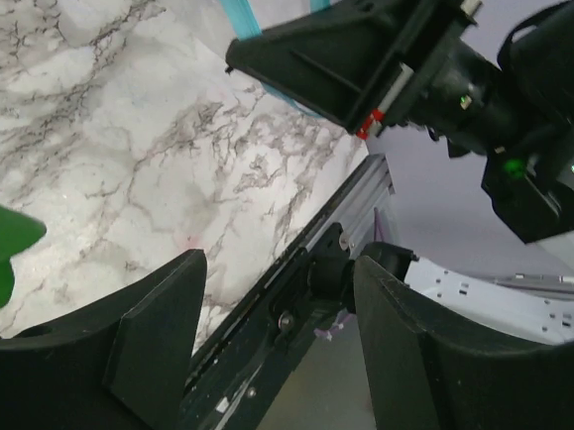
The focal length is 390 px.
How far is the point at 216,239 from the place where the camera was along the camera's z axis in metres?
0.433

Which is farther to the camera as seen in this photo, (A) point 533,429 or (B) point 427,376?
(B) point 427,376

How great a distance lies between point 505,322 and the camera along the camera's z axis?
40.5cm

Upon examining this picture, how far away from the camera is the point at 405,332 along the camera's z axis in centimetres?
7.8

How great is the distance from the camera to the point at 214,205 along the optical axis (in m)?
0.431

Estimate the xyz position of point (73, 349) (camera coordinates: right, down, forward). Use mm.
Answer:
(-34, 22, 62)

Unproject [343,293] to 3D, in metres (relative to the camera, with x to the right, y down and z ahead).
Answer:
(0.074, 0.103, 0.507)

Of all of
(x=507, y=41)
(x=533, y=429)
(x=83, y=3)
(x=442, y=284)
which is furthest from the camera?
(x=442, y=284)

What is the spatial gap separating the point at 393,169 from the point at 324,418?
18.27 inches

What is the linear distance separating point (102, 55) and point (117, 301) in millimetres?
307

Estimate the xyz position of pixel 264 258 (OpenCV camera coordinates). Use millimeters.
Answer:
(-29, 55, 495)

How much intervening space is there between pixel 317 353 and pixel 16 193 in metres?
0.450

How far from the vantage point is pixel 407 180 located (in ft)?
2.492

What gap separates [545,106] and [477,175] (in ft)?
1.573

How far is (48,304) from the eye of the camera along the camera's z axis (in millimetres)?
300

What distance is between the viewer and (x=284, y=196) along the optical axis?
52.7 cm

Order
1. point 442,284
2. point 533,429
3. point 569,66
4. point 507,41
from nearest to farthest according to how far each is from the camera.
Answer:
point 533,429 < point 569,66 < point 507,41 < point 442,284

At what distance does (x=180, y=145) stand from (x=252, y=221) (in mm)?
131

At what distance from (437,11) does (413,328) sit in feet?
0.647

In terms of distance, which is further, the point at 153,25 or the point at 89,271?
the point at 153,25

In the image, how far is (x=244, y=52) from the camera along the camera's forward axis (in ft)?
0.708

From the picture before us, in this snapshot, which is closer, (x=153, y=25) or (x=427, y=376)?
(x=427, y=376)

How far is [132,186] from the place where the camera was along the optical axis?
0.354m
